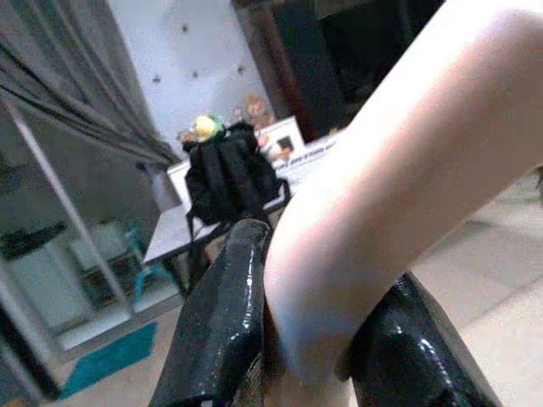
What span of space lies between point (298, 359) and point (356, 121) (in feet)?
0.148

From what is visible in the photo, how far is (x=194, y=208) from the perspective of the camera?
1.016 m

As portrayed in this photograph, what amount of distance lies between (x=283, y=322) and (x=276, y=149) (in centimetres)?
98.2

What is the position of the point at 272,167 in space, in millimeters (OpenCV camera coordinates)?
(9, -96, 1034)

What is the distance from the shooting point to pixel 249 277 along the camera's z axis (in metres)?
0.064

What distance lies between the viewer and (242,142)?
945mm

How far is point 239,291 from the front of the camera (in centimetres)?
6.0

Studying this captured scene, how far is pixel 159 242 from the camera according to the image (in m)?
1.102

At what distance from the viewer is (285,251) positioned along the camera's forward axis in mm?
62

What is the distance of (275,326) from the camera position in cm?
6.3

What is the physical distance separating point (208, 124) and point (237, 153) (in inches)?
5.48

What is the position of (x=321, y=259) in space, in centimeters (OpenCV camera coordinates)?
(0.9, 1.0, 5.8)

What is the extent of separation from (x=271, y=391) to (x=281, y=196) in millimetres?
936

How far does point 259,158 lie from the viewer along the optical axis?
999 mm

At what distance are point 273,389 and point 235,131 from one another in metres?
0.985

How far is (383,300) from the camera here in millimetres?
62

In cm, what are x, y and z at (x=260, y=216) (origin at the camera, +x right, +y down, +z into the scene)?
(-2.3, 4.6, 92.7)
